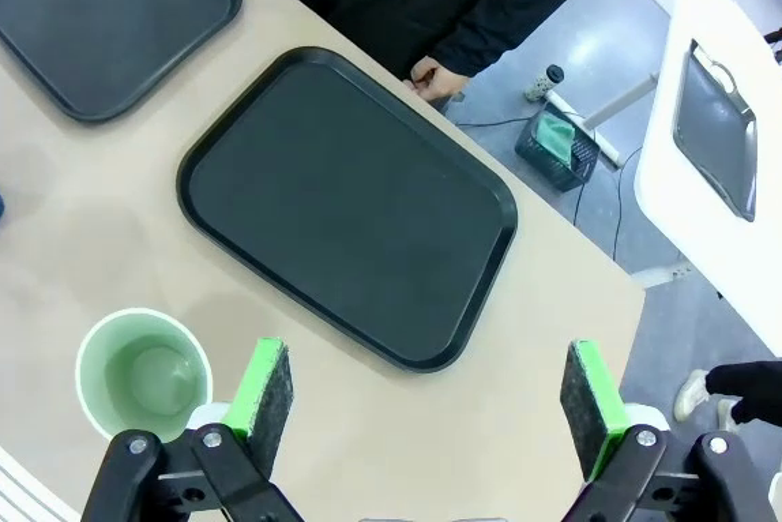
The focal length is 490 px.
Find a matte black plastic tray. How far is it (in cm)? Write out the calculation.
Position in the image: (322, 181)
Opposite edges: (226, 112), (484, 299)
Size in pixels = sqrt((484 - 226)^2 + (299 - 112)^2) = 319 px
Real size: about 34.6 cm
Distance from the camera = focal length * real size / size in pixels = 490 * 34.6 / 319 = 53.1 cm
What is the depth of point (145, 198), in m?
0.422
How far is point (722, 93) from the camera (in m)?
1.033
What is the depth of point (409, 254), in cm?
52.9
